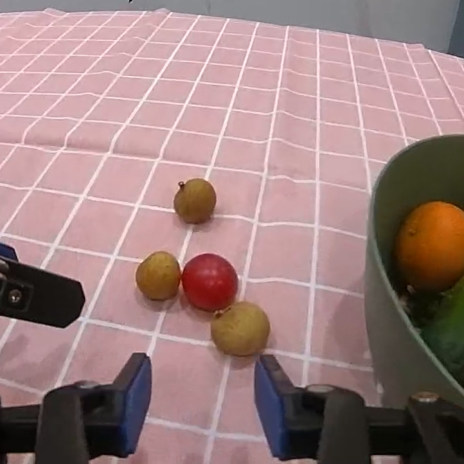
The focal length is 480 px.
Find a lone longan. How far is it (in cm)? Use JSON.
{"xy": [195, 200], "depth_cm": 28.7}
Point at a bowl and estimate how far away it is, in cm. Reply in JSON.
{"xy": [378, 281], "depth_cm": 16.8}
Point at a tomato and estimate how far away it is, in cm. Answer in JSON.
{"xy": [209, 281], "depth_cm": 24.2}
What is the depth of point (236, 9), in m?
1.608
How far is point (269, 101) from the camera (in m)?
0.415
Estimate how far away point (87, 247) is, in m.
0.286
